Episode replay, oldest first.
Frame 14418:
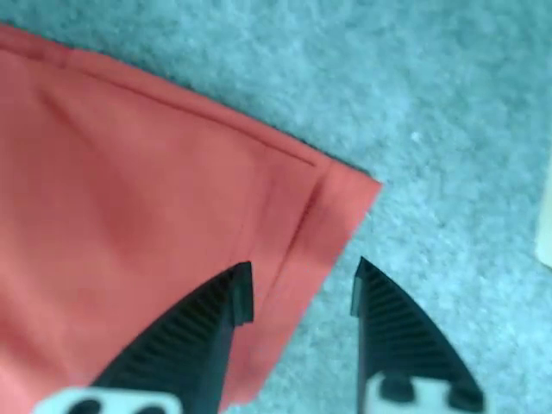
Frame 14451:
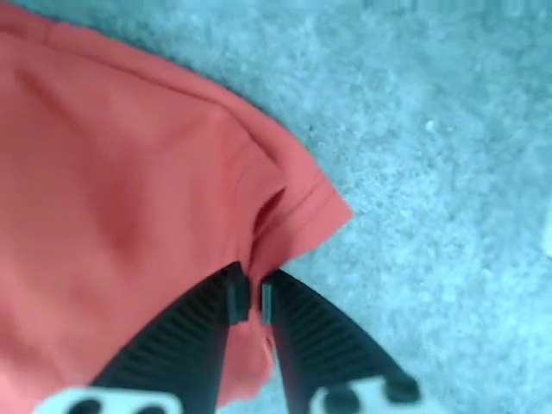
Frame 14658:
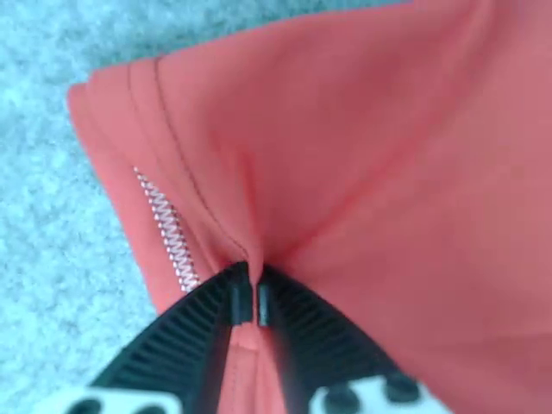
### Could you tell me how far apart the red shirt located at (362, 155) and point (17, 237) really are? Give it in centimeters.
11.1

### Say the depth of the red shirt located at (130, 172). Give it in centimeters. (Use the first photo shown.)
13.0

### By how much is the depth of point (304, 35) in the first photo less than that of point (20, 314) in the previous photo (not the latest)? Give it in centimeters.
2.6

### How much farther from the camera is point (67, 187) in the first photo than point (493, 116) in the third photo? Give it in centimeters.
2.7

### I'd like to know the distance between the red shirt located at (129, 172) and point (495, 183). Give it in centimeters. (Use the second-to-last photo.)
11.7

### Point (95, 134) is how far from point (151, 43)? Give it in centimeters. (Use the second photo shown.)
3.2

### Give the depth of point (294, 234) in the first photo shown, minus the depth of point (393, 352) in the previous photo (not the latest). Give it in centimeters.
-2.2

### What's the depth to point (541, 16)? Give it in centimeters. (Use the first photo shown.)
10.5

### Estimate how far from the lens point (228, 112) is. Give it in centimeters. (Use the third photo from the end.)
12.1

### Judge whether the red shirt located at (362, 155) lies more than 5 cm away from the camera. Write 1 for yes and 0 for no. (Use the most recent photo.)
1

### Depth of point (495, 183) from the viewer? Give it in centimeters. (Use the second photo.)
12.6

